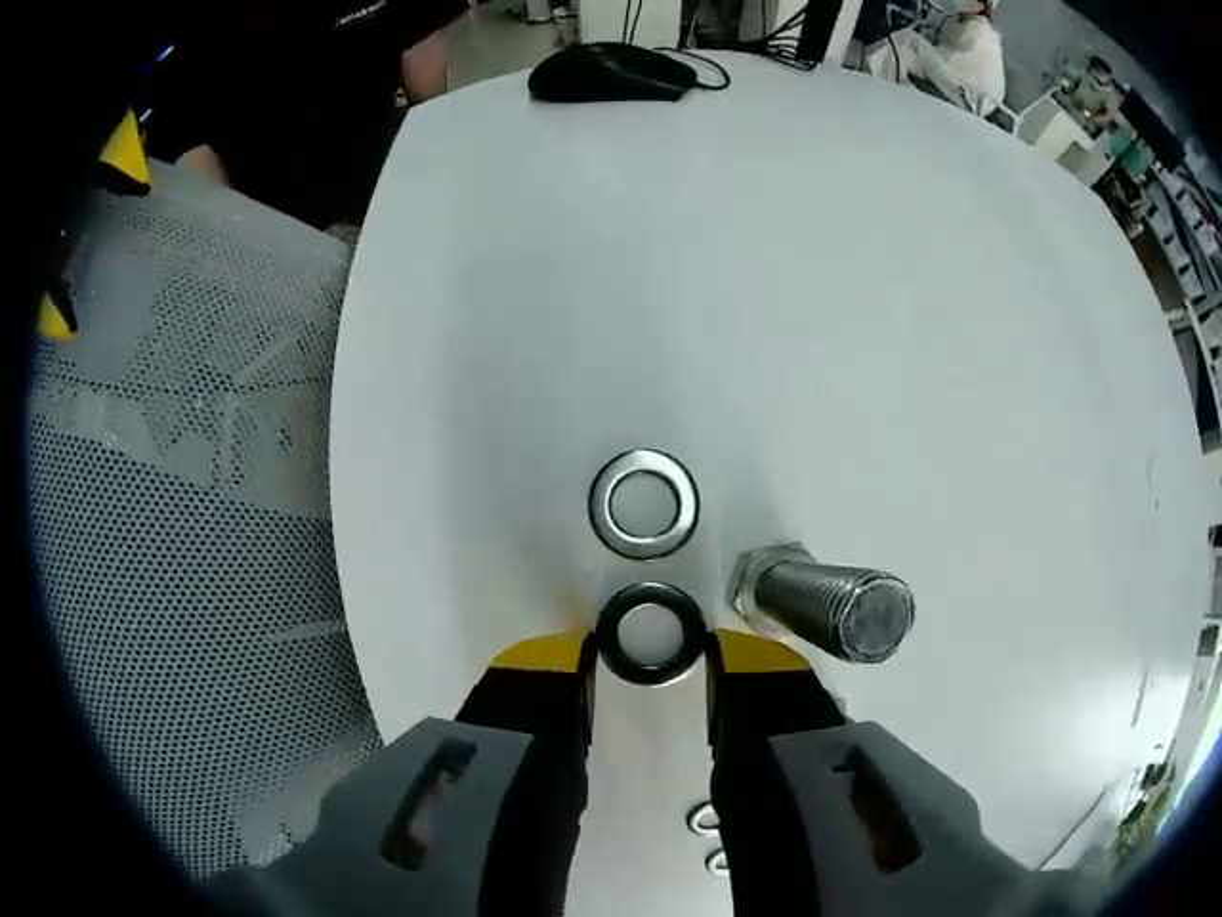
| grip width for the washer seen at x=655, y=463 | 1.4 inches. |
